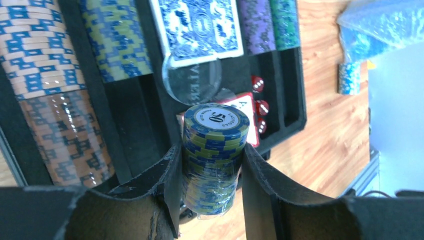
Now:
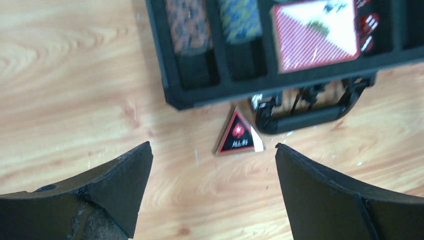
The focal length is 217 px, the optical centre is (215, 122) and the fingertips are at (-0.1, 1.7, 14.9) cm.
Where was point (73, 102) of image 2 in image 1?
out of view
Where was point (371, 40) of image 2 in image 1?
[265, 124]
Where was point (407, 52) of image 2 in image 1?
[289, 128]
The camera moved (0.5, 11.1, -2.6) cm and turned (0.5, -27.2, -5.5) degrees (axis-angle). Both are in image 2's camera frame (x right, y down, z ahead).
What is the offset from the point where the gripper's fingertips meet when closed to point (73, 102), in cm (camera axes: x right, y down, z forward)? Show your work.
In image 1: out of view, so can't triangulate
Depth ≈ 25.1 cm
Right of the camera ≈ -16.6 cm
Down from the camera ≈ -2.3 cm
From the fingertips = (right, down, depth) − fingertips = (-16.6, -2.3, 25.1) − (-0.1, 1.7, 14.9) = (-16.5, -4.0, 10.2) cm
Is that point where the fingertips would close? no
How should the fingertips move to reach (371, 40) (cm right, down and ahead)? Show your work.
In image 1: (265, 124)
Lens distortion: small
With the camera's turn undone = (265, 124) rotated by (-0.5, 27.2, 5.5) degrees = (397, 139)
Shift in y = 139 − 40 = 99 px
Pixels from centre = 139 − 122 = 17 px
Depth = (focal length × move down − pixels from centre × move ahead) ÷ shift = (217 × 11.1 − 17 × (-2.6)) ÷ 99 = (2408.7 − (-44.2)) ÷ 99 = 2452.9 ÷ 99 = 24.8 cm
Right of the camera ≈ 18.1 cm
Down from the camera ≈ -9.5 cm
From the fingertips = (right, down, depth) − fingertips = (18.1, -9.5, 24.8) − (-0.1, 1.7, 14.9) = (18.2, -11.2, 9.9) cm
Is that point where the fingertips would close? no
